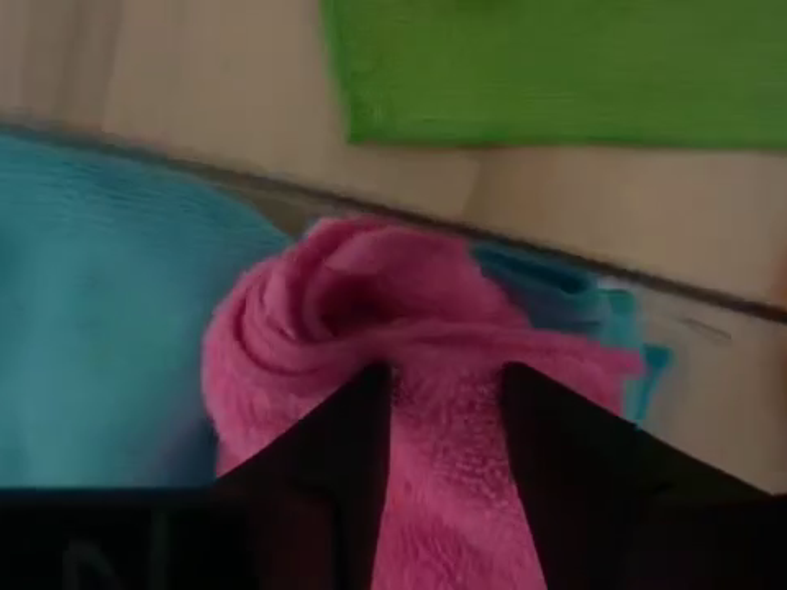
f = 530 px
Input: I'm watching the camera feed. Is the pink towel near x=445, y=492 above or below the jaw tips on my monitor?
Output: below
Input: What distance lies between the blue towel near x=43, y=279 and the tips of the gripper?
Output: 13.0 cm
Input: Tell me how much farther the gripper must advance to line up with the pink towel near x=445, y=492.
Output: 0.5 cm
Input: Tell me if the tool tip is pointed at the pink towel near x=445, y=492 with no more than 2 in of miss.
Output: yes
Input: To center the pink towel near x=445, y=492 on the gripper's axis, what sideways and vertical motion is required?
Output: 0.1 cm to the left, 3.0 cm down
